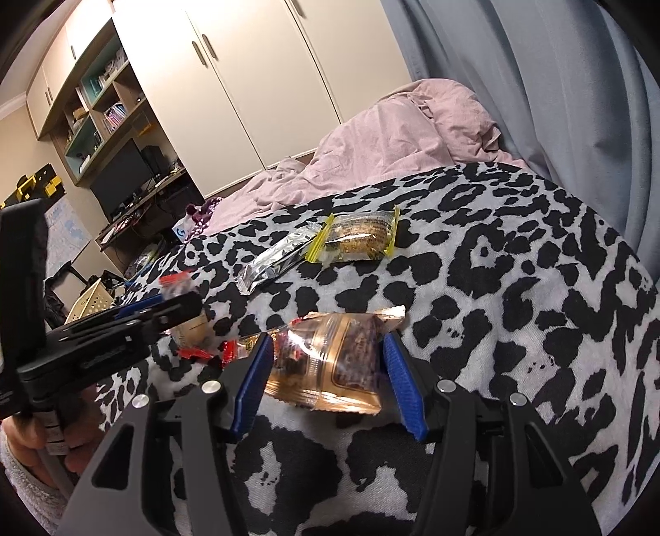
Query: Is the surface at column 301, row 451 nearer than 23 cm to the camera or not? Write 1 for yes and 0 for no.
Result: 1
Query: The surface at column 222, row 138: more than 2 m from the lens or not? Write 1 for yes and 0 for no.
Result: 0
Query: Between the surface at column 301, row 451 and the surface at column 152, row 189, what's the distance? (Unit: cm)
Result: The vector from the surface at column 301, row 451 to the surface at column 152, row 189 has a length of 191.0 cm.
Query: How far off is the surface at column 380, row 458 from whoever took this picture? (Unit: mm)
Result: The surface at column 380, row 458 lies at roughly 94 mm from the camera.
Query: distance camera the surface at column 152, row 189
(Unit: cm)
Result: The surface at column 152, row 189 has a depth from the camera of 139.9 cm.
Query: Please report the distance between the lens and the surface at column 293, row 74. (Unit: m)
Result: Relative to the camera, the surface at column 293, row 74 sits at a depth of 0.882 m.
